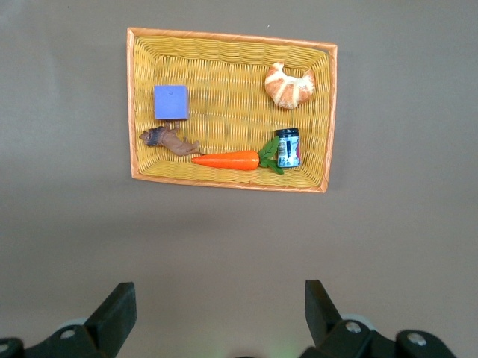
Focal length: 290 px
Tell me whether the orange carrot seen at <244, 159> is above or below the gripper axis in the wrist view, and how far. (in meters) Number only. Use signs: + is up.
0.051
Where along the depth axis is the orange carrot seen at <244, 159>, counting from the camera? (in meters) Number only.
0.598
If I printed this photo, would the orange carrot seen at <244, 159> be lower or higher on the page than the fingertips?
higher
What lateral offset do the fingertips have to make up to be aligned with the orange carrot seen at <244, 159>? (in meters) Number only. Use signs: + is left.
-0.023
